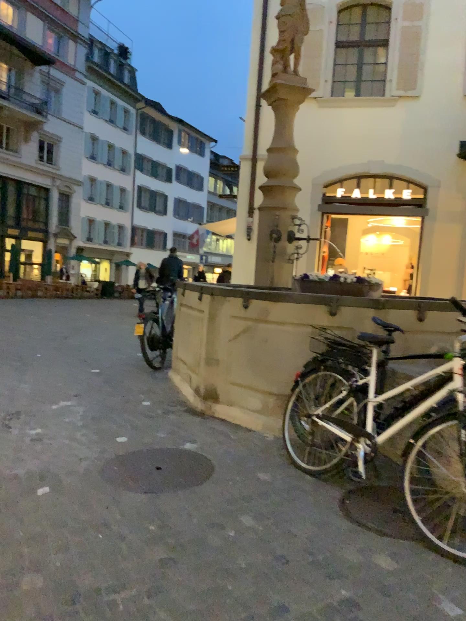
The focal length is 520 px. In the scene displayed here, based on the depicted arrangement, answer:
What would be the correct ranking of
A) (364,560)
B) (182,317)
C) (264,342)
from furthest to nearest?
1. (182,317)
2. (264,342)
3. (364,560)

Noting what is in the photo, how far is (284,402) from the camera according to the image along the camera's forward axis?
156 inches

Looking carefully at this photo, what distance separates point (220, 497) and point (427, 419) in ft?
3.97

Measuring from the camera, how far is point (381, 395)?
2986mm

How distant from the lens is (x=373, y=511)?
8.97ft

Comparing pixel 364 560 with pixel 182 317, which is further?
pixel 182 317

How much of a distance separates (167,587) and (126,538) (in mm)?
416

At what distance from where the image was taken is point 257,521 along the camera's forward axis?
261cm

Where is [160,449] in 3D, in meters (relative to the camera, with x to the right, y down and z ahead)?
(-0.50, 1.00, 3.55)

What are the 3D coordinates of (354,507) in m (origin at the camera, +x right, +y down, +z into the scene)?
(0.66, 1.10, 2.78)

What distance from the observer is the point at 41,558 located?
2.25 metres

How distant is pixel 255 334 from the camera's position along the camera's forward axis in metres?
4.16

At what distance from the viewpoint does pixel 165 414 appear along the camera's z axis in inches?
171

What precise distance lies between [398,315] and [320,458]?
131cm

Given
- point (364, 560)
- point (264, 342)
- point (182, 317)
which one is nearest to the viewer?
point (364, 560)

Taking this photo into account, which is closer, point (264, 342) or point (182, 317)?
point (264, 342)

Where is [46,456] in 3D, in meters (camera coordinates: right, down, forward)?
(-1.22, 1.00, 3.38)

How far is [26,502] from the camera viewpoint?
2.76 meters

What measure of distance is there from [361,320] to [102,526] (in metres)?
2.32

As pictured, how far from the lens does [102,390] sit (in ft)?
16.4

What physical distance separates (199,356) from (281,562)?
242cm

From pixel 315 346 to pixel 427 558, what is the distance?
1.71 meters
